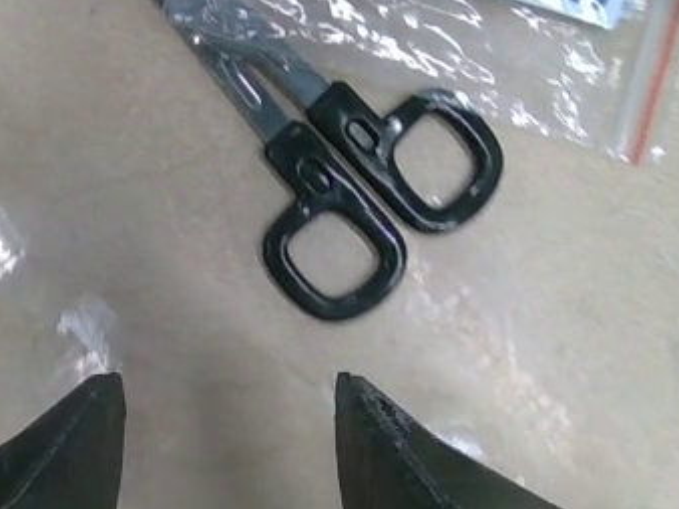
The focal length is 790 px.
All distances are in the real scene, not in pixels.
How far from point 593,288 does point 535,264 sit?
1.6 centimetres

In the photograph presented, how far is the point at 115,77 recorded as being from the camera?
7.54 inches

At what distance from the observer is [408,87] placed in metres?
0.202

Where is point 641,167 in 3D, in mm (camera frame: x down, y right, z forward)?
(-21, 75, 212)

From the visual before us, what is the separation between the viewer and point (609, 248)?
211 mm

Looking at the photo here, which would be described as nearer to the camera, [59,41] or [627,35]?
[59,41]

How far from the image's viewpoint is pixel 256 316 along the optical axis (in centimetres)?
19.8

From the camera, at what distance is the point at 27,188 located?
0.188 m

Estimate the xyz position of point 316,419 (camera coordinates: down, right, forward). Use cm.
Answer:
(4.2, -0.6, 20.0)

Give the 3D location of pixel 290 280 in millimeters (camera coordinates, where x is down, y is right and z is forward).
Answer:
(7, -13, 197)

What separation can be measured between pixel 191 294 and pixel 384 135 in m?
0.062

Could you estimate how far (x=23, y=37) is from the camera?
18.8 cm

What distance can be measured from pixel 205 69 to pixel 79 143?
0.119 ft

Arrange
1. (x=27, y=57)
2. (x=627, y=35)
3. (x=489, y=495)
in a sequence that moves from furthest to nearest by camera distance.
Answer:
(x=627, y=35) > (x=27, y=57) > (x=489, y=495)

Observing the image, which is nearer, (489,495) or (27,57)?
(489,495)

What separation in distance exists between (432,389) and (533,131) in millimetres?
69

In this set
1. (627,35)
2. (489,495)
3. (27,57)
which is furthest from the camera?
(627,35)

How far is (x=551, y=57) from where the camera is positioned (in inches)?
8.15

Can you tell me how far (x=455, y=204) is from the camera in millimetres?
203

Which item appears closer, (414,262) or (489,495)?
(489,495)

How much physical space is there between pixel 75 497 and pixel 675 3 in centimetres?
18.9

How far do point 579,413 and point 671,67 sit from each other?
9.0 cm

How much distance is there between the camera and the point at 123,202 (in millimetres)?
192
